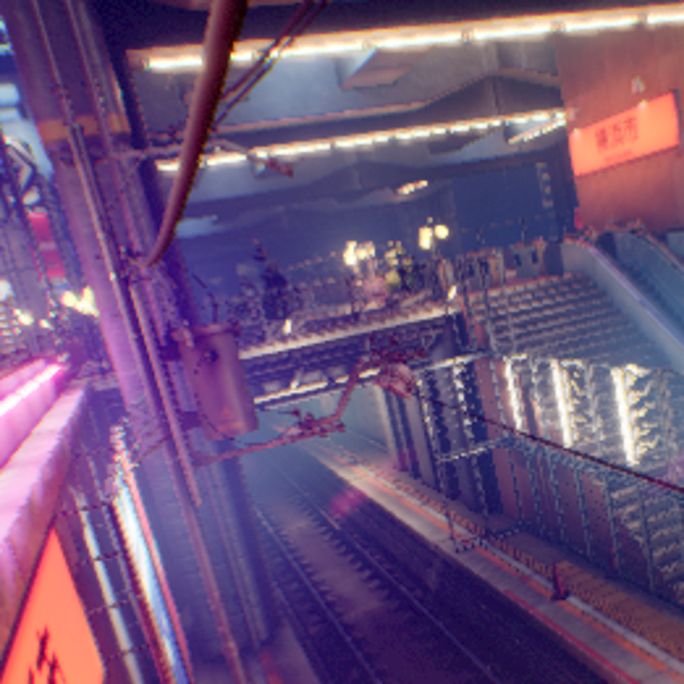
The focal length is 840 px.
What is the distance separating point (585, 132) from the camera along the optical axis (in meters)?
30.5

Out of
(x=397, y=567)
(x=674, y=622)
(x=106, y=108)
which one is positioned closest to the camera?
(x=674, y=622)

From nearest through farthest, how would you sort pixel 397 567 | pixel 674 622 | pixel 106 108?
pixel 674 622 < pixel 106 108 < pixel 397 567

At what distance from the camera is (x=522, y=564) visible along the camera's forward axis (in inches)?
763

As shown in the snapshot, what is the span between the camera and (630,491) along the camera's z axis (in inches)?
684

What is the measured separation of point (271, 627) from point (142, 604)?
33.5ft

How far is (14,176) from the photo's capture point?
34731 mm

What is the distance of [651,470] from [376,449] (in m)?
19.9

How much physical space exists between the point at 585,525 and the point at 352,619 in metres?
7.20

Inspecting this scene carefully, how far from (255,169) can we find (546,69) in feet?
74.1

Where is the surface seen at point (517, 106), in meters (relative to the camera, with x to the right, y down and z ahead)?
(7.54, -9.48, 35.59)

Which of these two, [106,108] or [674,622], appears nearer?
[674,622]

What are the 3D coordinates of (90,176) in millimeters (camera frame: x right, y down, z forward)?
(-3119, -2032, 12470)

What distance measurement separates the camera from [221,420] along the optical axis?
12.6m

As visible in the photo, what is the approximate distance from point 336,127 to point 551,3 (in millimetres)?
14138

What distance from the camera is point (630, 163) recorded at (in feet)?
92.2

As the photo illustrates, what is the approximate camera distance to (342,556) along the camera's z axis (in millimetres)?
27314

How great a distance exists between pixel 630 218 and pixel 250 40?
610 inches

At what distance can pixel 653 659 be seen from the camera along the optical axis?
1344 cm

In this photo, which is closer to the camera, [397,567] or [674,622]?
[674,622]

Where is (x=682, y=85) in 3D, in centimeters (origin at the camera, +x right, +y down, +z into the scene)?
(1035, -761, 2502)

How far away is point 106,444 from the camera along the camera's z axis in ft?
71.3
